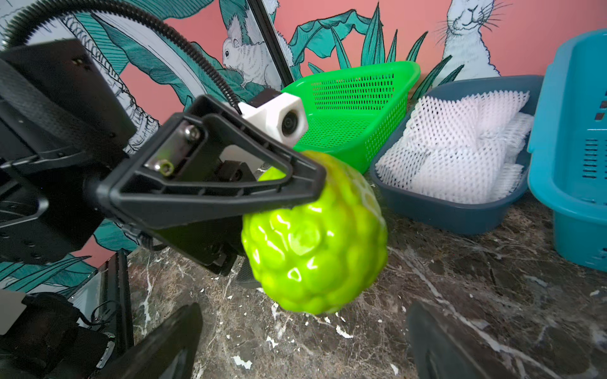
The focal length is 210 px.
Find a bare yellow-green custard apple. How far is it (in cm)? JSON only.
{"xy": [315, 242], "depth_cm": 8.2}
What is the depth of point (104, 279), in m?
0.525
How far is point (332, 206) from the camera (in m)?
0.084
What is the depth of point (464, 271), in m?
0.236
